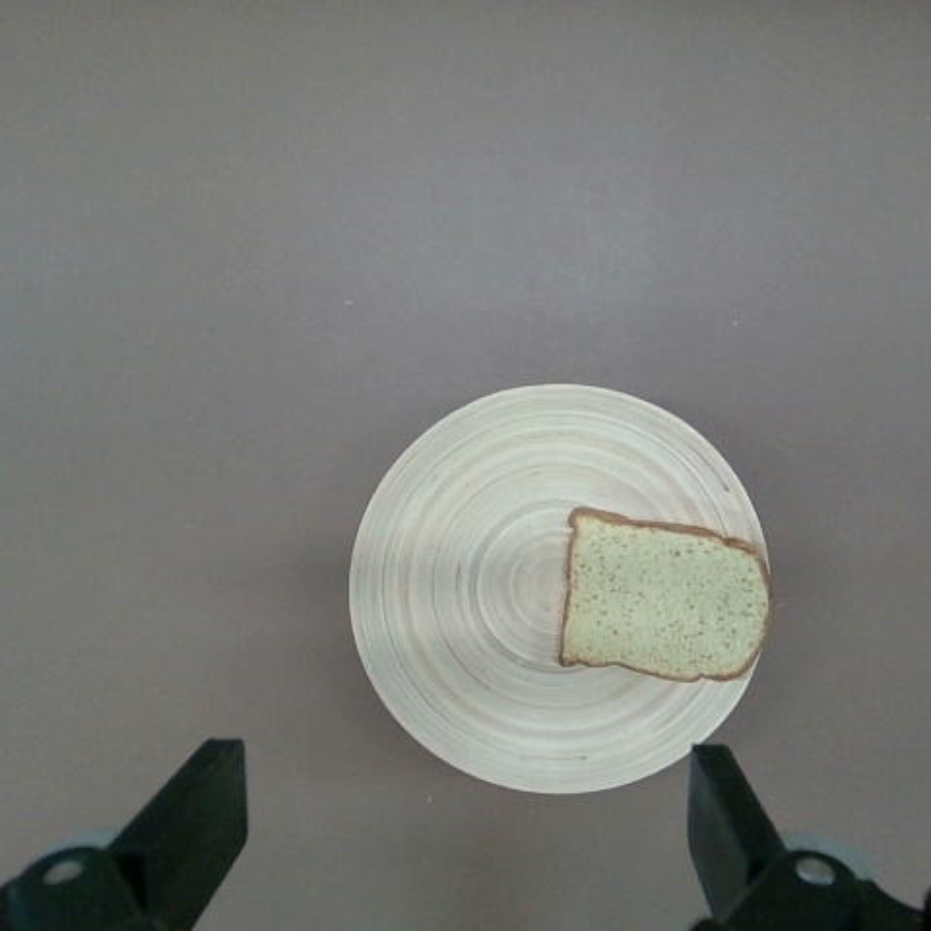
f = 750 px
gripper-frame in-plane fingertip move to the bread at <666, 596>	right by 11 cm; down by 5 cm
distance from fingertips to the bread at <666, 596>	37 cm
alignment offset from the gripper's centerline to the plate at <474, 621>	left by 2 cm; down by 8 cm
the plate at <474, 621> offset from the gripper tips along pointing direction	39 cm
